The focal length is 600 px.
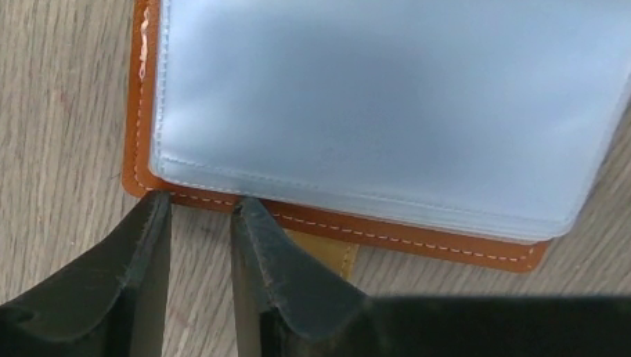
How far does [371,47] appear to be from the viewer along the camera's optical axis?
12.2 centimetres

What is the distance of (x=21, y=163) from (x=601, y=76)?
132 millimetres

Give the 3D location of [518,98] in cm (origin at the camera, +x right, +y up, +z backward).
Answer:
(4.0, 1.6, -12.7)

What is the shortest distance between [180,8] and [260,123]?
3.0 centimetres

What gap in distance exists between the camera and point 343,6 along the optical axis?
0.118 meters

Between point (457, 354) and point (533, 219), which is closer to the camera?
point (457, 354)

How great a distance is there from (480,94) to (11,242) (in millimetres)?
126

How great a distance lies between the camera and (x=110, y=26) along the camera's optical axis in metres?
0.127

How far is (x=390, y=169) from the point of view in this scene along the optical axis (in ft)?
0.443

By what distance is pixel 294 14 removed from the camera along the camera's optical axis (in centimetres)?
11.8

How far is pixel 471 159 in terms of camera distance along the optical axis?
13.4 centimetres

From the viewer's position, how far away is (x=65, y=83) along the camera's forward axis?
13.3cm

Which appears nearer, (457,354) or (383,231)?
(457,354)

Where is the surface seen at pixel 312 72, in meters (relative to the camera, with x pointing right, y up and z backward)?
(-0.001, 0.022, -0.124)

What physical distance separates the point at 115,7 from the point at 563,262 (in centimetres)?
12.6

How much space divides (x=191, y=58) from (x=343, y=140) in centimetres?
3.7

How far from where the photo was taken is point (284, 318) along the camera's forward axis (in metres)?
0.072

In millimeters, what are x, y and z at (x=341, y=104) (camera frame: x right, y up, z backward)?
(5, 16, -128)

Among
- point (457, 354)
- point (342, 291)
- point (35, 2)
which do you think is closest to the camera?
point (457, 354)

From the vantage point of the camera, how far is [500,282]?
6.60 inches

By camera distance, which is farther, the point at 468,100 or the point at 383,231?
the point at 383,231

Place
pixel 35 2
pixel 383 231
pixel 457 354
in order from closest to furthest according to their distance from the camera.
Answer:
pixel 457 354 → pixel 35 2 → pixel 383 231

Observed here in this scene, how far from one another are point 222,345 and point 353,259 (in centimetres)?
5.0
